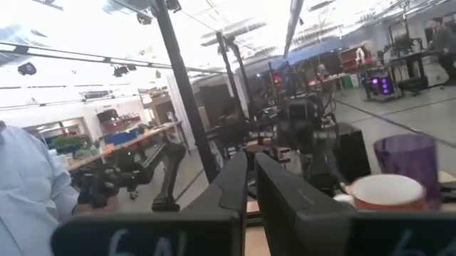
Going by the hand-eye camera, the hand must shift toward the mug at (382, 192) down.
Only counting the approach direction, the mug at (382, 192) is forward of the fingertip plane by 19.3cm.
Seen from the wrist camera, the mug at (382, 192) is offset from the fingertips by 22.1cm to the right.
